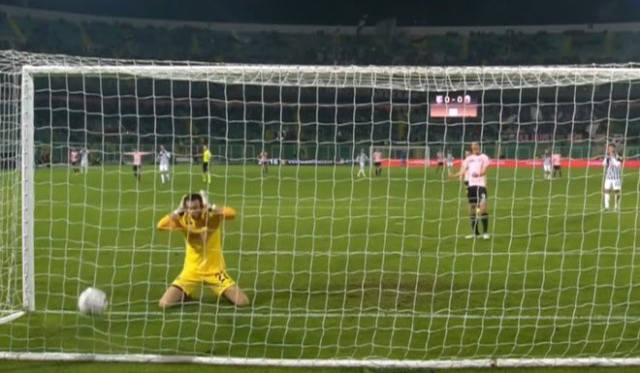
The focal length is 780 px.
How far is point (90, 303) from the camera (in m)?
7.562
